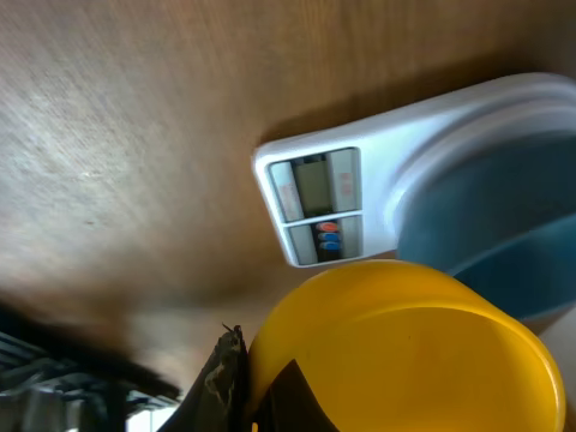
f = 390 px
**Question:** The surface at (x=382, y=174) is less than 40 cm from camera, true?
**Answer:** yes

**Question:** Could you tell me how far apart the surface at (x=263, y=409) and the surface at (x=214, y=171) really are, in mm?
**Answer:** Roughly 200 mm in a straight line.

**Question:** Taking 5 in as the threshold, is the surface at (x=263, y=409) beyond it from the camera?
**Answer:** no

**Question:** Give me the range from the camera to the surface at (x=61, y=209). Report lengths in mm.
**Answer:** Roughly 246 mm from the viewpoint.

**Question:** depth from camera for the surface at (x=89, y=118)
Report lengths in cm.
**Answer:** Depth: 19.7 cm.

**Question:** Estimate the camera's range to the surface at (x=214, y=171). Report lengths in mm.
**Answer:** Roughly 252 mm from the viewpoint.

